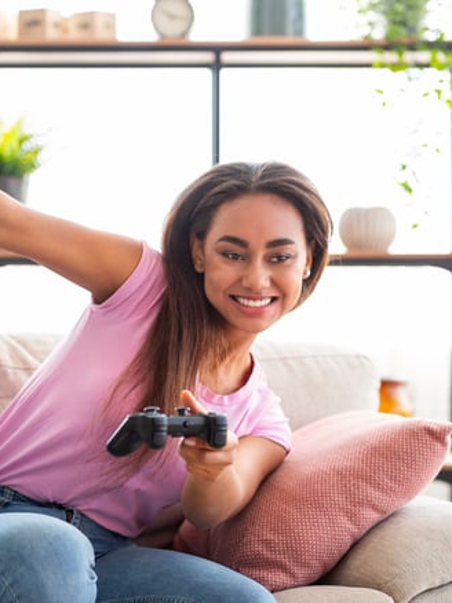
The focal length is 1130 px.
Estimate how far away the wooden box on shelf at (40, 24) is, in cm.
294.5
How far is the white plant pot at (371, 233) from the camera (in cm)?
294.3
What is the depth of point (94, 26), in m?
2.939
